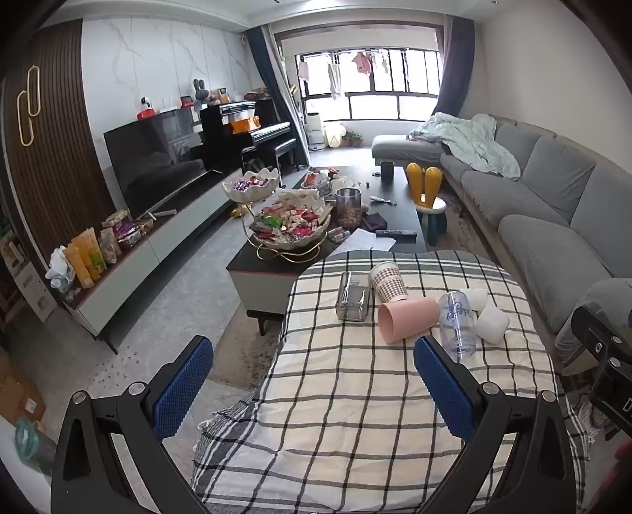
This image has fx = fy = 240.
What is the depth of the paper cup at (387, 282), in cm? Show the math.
Real size ≈ 6.3 cm
Edge pixels: (373, 288), (402, 278)
Size in the image = √((402 − 373)² + (288 − 278)²) = 31 px
Distance = focal length × real size ÷ size in the image = 240 × 6.3 ÷ 31 = 48.8 cm
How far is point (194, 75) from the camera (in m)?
1.689
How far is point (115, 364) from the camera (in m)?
0.957
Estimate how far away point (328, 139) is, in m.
4.238
